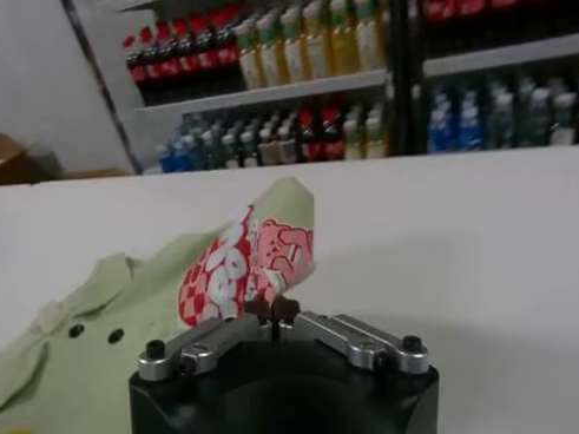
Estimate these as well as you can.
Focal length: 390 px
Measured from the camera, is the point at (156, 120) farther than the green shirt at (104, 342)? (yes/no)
Yes
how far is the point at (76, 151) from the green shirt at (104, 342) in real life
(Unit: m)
Close to 2.43 meters.
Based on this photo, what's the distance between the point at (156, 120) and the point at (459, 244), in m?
1.49 meters or so.
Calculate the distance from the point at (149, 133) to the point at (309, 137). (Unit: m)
Roughly 0.71 meters in a straight line.
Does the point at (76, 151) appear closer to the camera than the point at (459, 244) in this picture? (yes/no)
No
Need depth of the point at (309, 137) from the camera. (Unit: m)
1.28 meters or so.
